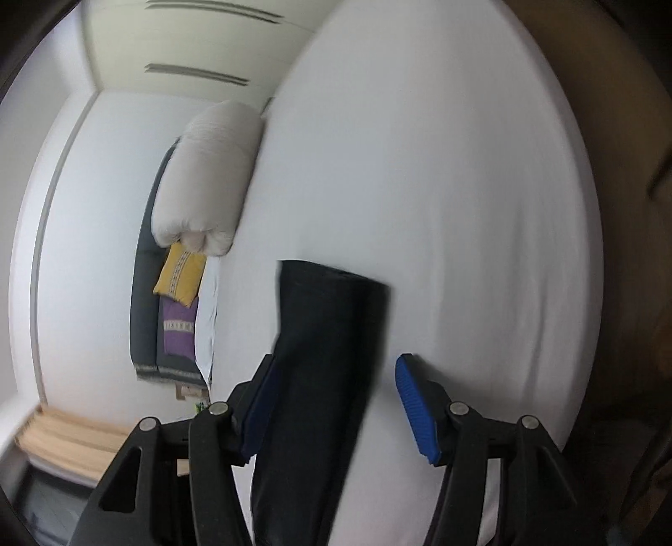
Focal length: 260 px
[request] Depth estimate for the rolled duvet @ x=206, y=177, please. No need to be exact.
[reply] approximately 59 centimetres
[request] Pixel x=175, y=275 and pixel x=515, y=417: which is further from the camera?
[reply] pixel x=175, y=275
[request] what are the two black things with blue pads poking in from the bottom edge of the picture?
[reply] gripper fingers
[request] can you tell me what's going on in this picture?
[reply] a gripper with blue-padded fingers is over a white-covered bed with a dark folded cloth on it, and there's a rolled-up duvet and some cushions further back in the room.
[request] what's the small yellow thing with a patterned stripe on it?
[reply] a cushion
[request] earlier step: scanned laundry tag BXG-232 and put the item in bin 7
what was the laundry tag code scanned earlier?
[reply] BXG-232
